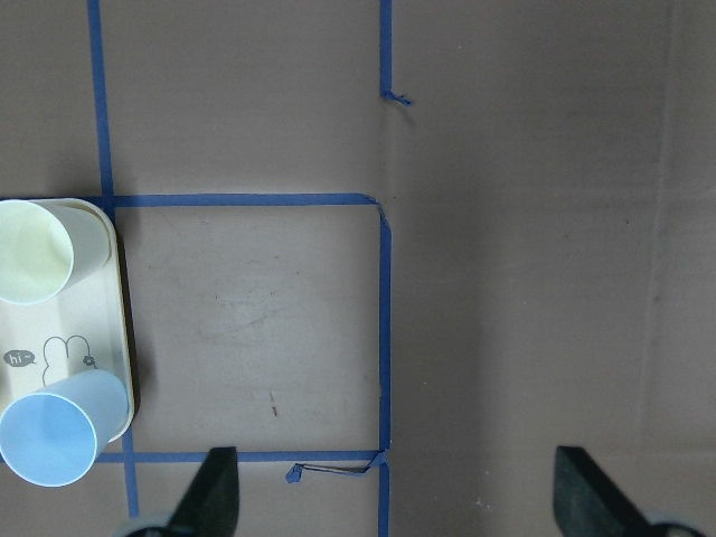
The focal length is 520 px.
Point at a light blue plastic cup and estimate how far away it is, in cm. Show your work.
Pixel: (56, 430)
Opposite edges: (48, 386), (85, 473)
Apparent size = sqrt((85 - 48)^2 + (473 - 386)^2) = 95 px
Actual size: about 7.4 cm
Depth = focal length * actual size / apparent size = 520 * 7.4 / 95 = 40.5 cm
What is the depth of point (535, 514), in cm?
50.0
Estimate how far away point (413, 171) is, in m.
0.448
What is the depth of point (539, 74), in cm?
43.6
